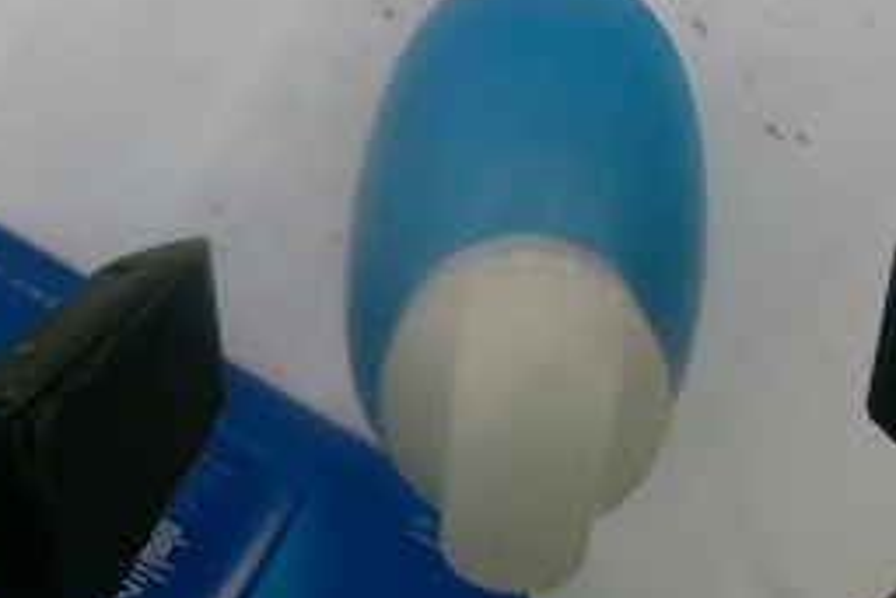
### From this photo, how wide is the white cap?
Approximately 0.032 m

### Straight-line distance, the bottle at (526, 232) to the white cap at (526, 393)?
Approximately 0.020 m

